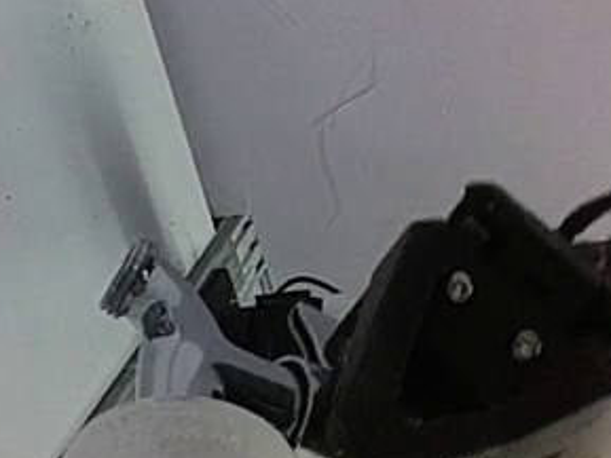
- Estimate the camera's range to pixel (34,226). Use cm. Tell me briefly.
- Pixel (34,226) is at a depth of 52.1 centimetres.
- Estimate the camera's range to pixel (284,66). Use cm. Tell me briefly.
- Pixel (284,66) is at a depth of 78.5 centimetres.
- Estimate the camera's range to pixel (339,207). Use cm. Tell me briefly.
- Pixel (339,207) is at a depth of 85.3 centimetres.
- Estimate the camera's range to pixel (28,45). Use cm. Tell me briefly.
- Pixel (28,45) is at a depth of 53.2 centimetres.
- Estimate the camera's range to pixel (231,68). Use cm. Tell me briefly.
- Pixel (231,68) is at a depth of 79.4 centimetres.
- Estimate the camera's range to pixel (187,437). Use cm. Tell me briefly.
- Pixel (187,437) is at a depth of 9.2 centimetres.
